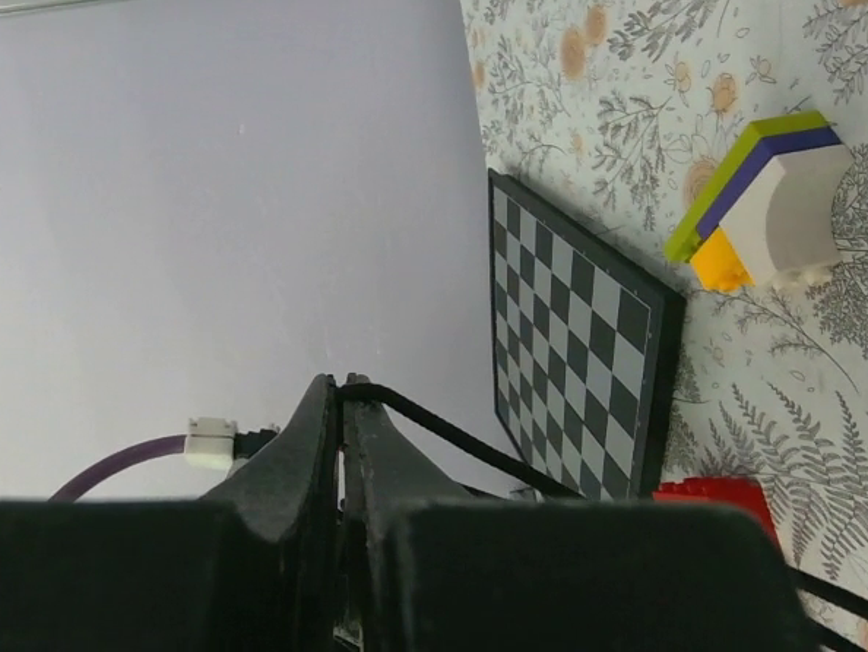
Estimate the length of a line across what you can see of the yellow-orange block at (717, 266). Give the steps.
Real size ≈ 2.7 cm
Edges: (703, 242), (731, 290)
Apparent size = sqrt((731 - 703)^2 + (290 - 242)^2) = 56 px
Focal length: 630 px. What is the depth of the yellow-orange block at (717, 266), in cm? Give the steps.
Depth = focal length * real size / apparent size = 630 * 2.7 / 56 = 30.4 cm
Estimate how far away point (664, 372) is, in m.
0.407
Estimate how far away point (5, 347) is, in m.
0.780
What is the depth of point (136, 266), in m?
0.787
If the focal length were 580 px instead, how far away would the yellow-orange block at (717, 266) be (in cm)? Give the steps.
Depth = focal length * real size / apparent size = 580 * 2.7 / 56 = 28.0 cm
